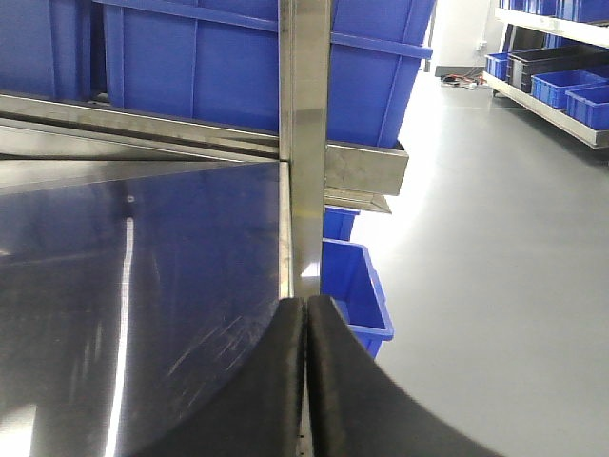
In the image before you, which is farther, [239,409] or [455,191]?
[455,191]

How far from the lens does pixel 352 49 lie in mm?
685

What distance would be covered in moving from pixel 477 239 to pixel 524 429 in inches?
38.64

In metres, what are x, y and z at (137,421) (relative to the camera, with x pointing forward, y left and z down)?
(0.271, 0.095, 0.119)

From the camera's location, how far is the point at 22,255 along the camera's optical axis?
42.2 cm

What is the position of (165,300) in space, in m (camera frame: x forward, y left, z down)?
(0.371, 0.109, 0.069)

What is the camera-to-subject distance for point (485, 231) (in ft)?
6.970

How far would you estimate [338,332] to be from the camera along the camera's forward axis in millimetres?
96

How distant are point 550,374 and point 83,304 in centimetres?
139.5

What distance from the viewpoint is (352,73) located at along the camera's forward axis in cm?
70.1

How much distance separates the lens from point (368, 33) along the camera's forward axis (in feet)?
2.228

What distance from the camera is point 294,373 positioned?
82mm

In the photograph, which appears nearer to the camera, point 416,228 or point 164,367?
point 164,367

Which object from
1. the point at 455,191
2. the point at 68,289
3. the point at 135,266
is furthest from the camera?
the point at 455,191

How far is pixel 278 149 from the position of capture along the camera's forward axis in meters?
0.671

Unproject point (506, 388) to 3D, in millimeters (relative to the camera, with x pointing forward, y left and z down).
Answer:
(1321, -563, 491)

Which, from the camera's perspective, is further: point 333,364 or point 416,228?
point 416,228

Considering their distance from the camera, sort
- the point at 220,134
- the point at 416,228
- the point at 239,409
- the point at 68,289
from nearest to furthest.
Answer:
the point at 239,409
the point at 68,289
the point at 220,134
the point at 416,228

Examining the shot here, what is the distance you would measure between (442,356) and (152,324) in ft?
4.124

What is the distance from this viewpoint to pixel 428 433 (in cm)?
6.4

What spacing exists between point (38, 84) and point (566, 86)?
3276mm

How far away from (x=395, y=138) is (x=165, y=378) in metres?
0.546

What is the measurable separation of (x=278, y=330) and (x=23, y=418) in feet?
0.812
